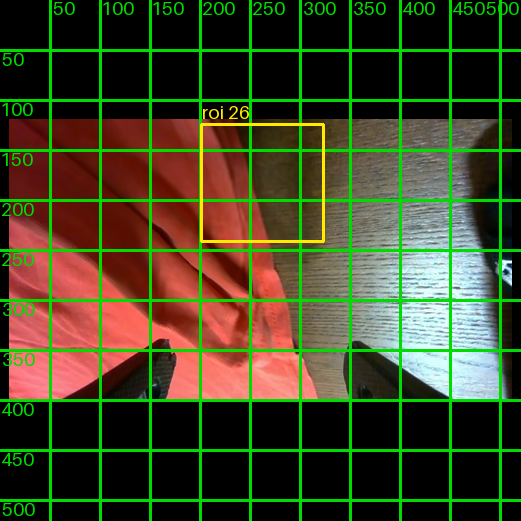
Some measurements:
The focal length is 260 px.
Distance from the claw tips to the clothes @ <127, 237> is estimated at 90 mm.
